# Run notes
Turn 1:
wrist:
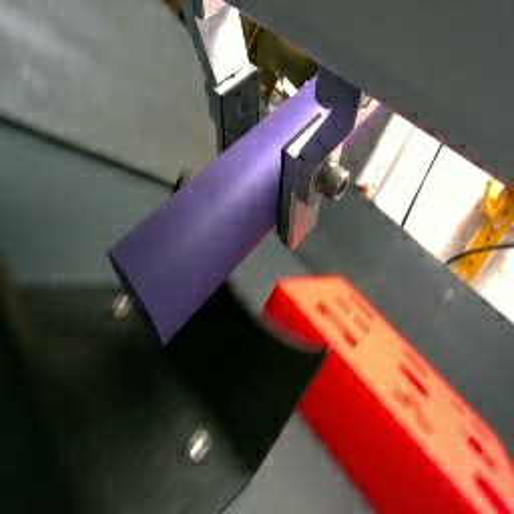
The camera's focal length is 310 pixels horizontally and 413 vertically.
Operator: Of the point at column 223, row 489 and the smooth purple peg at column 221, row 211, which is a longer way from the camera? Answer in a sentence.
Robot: The point at column 223, row 489 lies farther out.
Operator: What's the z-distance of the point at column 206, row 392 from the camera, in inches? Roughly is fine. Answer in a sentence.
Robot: Its depth is about 7 inches.
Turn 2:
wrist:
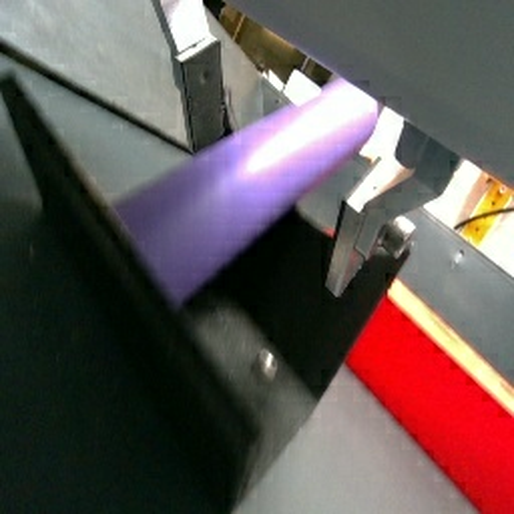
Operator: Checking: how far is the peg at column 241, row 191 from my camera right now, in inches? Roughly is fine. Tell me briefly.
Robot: 4 inches or so.
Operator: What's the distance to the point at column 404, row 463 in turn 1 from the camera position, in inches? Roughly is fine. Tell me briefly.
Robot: Looks like 8 inches.
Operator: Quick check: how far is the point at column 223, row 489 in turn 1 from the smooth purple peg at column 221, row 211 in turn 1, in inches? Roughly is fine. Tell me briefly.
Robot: About 4 inches.
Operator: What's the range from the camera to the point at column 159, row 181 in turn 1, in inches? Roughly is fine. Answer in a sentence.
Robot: Its depth is about 16 inches.
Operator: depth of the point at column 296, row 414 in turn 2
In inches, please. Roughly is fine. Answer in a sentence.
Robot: Its depth is about 5 inches.
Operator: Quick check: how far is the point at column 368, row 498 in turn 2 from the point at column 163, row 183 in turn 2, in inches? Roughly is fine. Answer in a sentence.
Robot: It comes to 5 inches.
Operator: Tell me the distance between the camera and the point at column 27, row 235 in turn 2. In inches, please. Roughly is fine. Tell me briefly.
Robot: Approximately 5 inches.
